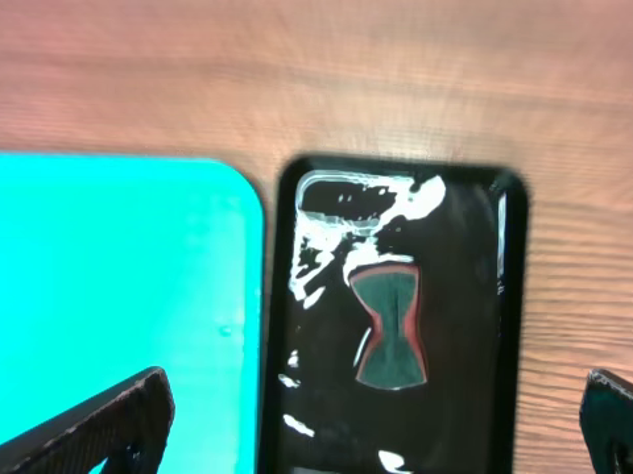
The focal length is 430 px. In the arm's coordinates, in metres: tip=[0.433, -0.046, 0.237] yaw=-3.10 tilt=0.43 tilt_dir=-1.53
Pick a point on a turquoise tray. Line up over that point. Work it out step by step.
Turquoise tray: pixel (89, 290)
Spot straight below the gripper: (375, 279)
Gap right in the image ~ -0.237 m
Gap up in the image ~ -0.012 m
Image right, in the arm's axes = (cos(yaw), sin(yaw)) = (cos(-3.10), sin(-3.10)) = (-0.999, -0.042)
Image up, in the arm's axes = (-sin(yaw), cos(yaw)) = (0.042, -0.999)
Move = gap right * image right + gap up * image up = -0.237 * (-0.999, -0.042) + (-0.012) * (0.042, -0.999) = (0.236, 0.022) m
Target = tip + move = (0.433, -0.046) + (0.236, 0.022) = (0.669, -0.024) m
Distance to move = sqrt(0.236**2 + 0.022**2) = 0.237 m
Lined up before moving (within 0.02 m)? 0.237 >= 0.02, so no
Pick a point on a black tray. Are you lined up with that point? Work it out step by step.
Black tray: pixel (470, 328)
Spot straight below the gripper: (375, 279)
Gap right in the image ~ 0.074 m
Gap up in the image ~ -0.039 m
Image right, in the arm's axes = (cos(yaw), sin(yaw)) = (cos(-3.10), sin(-3.10)) = (-0.999, -0.042)
Image up, in the arm's axes = (-sin(yaw), cos(yaw)) = (0.042, -0.999)
Move = gap right * image right + gap up * image up = 0.074 * (-0.999, -0.042) + (-0.039) * (0.042, -0.999) = (-0.076, 0.036) m
Target = tip + move = (0.433, -0.046) + (-0.076, 0.036) = (0.357, -0.010) m
Distance to move = sqrt((-0.076)**2 + 0.036**2) = 0.084 m
Lined up (within 0.02 m)? 0.084 >= 0.02, so no
